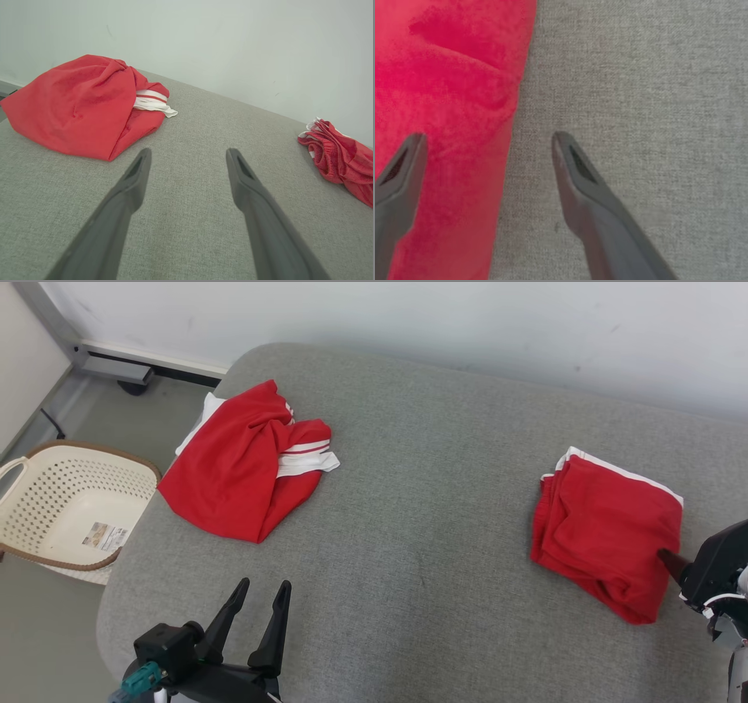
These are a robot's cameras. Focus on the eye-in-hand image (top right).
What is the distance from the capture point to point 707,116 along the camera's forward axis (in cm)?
13.7

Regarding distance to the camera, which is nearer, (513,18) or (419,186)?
(419,186)

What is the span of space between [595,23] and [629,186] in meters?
0.07

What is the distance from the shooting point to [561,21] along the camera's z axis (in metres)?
0.14

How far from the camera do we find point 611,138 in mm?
137

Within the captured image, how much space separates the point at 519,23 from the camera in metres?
0.12

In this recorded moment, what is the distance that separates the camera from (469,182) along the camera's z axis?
10.9cm

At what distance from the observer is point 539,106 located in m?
0.14

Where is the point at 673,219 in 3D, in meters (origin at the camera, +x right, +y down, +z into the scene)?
(0.042, 0.030, 0.136)

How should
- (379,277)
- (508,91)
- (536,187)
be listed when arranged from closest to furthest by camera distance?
(379,277) → (508,91) → (536,187)

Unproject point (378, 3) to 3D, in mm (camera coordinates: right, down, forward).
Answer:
(-65, -49, 100)

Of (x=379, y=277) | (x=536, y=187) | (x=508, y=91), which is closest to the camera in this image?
(x=379, y=277)

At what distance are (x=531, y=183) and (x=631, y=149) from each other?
43 mm

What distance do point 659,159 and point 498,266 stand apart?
0.262 ft

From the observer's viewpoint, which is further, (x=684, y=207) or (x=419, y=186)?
(x=684, y=207)

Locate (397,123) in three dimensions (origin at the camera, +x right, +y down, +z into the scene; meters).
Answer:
(-0.057, -0.005, 0.102)

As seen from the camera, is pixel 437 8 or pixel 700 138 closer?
pixel 437 8

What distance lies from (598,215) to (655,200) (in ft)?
0.21

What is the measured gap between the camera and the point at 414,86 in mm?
101

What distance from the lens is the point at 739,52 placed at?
0.453 ft

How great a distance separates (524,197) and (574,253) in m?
0.03

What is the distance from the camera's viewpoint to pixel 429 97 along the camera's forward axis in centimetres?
10.2

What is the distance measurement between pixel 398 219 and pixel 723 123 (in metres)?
0.12
